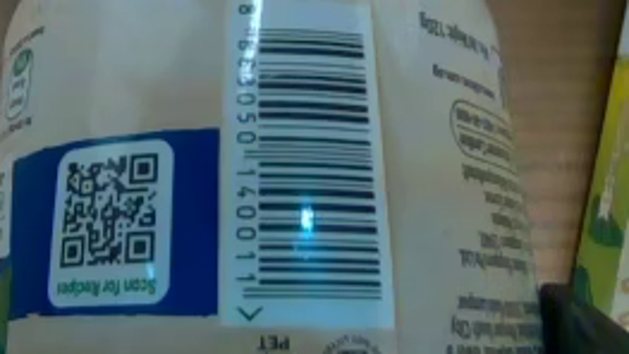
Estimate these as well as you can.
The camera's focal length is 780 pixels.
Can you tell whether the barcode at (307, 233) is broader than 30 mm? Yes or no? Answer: No
